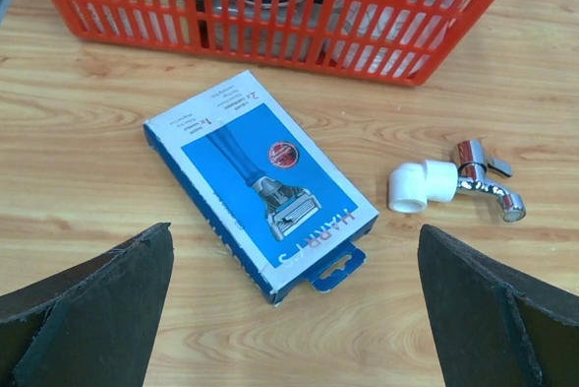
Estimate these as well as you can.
> Which side would I find the white elbow fitting on relative to my fingers, left or right? Reply in plain English.
Easy: right.
> Right or left: which way to slide the gripper toward the dark grey metal tap @ (474, 162)? Reply in plain English.
Right, as far as I can tell.
> Estimate the straight-line distance from the gripper tips to the blue-and-white box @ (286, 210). Give it in cm. Reply in plain English.
I estimate 20.1cm.
> Going 11cm along the direction the fingers point: short of the white elbow fitting still?
yes
